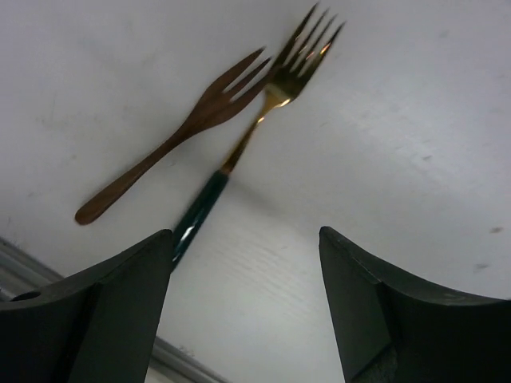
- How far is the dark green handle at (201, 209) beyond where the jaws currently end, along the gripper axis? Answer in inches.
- Roughly 1.8 inches ahead of the tips.
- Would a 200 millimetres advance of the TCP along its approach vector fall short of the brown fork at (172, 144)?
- No.
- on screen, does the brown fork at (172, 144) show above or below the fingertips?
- In the camera image, the brown fork at (172, 144) is above the fingertips.
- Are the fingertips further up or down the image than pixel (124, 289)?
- The fingertips are further up in the image.
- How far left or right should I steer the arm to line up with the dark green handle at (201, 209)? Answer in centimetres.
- It's 3.1 centimetres left.
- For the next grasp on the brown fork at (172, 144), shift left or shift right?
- Left, no doubt.
